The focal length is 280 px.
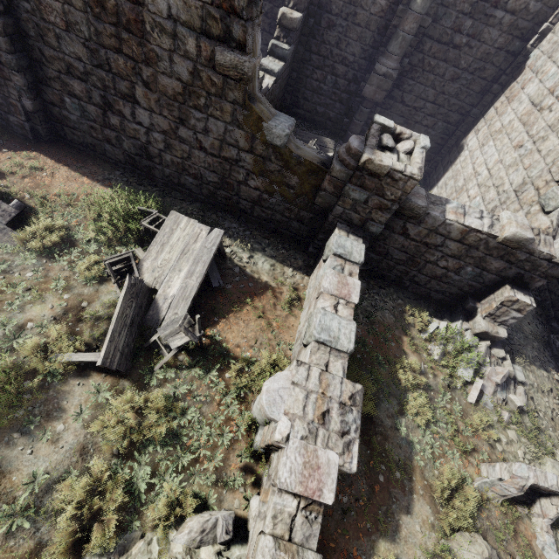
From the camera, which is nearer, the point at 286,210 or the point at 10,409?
the point at 10,409

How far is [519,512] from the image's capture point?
586 centimetres

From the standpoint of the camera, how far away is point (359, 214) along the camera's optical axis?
6953 millimetres

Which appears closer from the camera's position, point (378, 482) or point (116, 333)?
point (116, 333)

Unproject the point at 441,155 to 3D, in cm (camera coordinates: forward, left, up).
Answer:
(1402, -813, 624)

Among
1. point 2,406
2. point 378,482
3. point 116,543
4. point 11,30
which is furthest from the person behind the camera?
point 11,30

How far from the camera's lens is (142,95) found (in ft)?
21.3

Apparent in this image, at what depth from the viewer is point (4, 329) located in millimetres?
4941

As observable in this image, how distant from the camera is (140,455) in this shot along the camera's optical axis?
4480mm

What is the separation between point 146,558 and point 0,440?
2704 millimetres

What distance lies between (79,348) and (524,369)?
11791 mm

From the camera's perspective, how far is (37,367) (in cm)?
461

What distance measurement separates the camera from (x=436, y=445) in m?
6.11

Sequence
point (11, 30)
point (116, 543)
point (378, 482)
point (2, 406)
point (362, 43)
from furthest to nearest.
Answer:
point (362, 43) > point (11, 30) > point (378, 482) > point (2, 406) > point (116, 543)

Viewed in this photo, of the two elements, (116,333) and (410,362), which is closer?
(116,333)

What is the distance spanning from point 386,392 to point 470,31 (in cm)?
1382

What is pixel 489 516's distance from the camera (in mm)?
5613

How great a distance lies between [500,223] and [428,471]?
593cm

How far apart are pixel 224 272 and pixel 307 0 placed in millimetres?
11003

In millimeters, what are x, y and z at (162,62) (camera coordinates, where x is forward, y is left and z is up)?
(5859, 2463, 4550)

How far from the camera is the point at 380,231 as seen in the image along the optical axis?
711 centimetres

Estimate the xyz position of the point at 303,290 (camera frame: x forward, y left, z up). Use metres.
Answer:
(7.65, -0.66, -0.30)

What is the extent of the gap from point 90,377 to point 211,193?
551 cm
